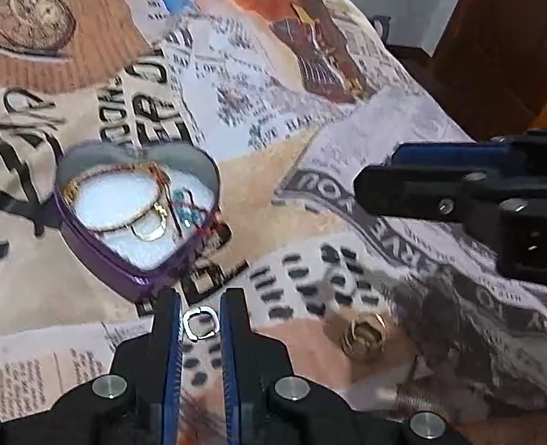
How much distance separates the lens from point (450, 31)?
196.0 cm

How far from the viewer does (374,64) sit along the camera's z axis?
0.573 m

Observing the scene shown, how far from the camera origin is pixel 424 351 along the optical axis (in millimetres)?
210

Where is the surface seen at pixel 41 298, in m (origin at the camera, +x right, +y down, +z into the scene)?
(-0.126, 0.044, 0.215)

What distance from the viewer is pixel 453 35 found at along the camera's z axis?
1.950 metres

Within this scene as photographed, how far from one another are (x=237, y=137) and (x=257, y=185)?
58 millimetres

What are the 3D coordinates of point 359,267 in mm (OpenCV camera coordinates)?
(48, 25, 242)

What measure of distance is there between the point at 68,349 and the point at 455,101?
7.274 ft

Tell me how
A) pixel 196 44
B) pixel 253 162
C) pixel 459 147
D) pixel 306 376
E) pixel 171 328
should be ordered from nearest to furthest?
pixel 171 328
pixel 459 147
pixel 306 376
pixel 253 162
pixel 196 44

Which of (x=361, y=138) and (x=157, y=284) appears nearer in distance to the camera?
(x=157, y=284)

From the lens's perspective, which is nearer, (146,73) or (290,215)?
(290,215)

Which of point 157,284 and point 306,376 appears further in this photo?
point 157,284

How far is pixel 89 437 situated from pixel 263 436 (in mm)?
31

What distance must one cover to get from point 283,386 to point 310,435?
0.014 m

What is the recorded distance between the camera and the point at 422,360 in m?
0.206

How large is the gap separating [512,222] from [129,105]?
29.6cm

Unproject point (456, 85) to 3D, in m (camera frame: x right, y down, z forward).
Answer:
(0.950, -0.666, 2.006)

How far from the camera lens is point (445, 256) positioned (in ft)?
0.900

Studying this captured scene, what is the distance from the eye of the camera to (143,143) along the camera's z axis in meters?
0.304

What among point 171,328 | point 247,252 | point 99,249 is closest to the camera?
point 171,328

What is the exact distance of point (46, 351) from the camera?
192 mm

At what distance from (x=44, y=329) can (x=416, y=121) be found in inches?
14.94

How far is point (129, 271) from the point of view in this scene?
0.217 metres
